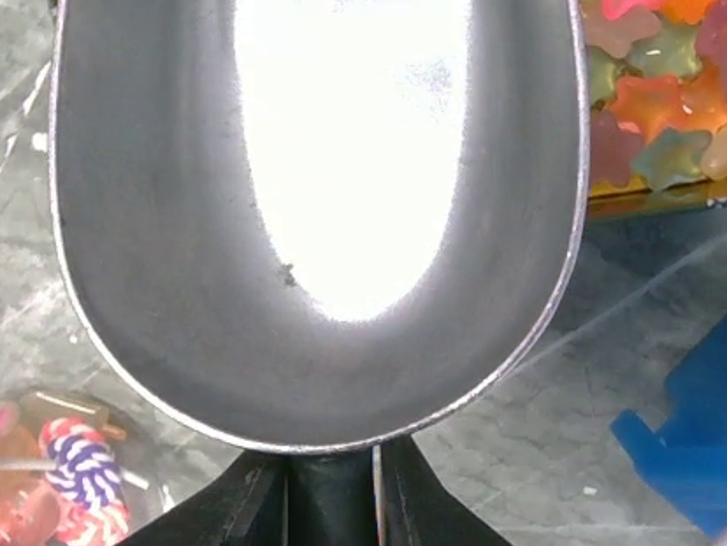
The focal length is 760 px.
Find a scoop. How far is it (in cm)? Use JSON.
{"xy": [318, 153], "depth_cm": 14.4}
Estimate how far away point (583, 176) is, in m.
0.116
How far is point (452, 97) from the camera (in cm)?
14.0
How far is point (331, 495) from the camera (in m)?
0.106
